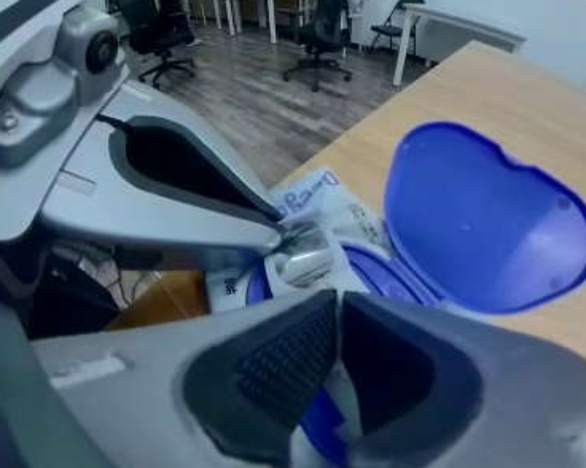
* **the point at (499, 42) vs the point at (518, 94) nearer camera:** The point at (518, 94)
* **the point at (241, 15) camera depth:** 329 cm
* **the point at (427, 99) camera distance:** 25 cm
